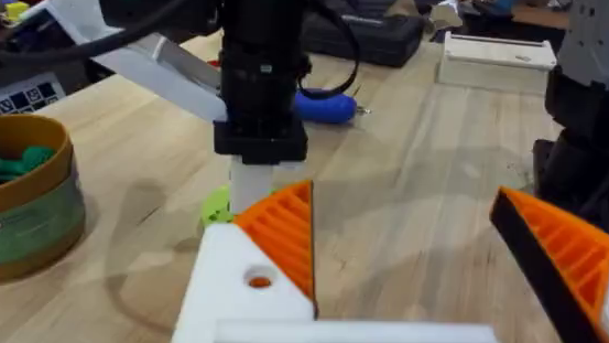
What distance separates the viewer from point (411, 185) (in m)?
0.475

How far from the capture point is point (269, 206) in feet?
0.558

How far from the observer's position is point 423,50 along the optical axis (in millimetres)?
872

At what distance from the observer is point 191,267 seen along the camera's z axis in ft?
1.204

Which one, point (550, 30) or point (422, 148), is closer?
point (422, 148)

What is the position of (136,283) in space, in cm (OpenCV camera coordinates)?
(-14.8, 9.8, 35.1)

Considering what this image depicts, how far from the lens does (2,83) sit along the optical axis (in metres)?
1.525

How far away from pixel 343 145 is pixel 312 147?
0.043 meters

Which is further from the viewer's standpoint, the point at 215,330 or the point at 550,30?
the point at 550,30

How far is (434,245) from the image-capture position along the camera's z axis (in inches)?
15.56

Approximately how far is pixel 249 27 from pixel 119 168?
1.064ft

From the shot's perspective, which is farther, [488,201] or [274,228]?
[488,201]

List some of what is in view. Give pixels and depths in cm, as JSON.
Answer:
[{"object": "bucket", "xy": [15, 213], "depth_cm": 31.8}]

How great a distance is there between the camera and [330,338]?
0.330ft

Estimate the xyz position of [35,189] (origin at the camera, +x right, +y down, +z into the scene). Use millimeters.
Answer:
(-215, 14, 323)

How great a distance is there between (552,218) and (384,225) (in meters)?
0.248

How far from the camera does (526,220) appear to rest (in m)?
0.174

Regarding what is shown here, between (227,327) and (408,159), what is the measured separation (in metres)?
0.448
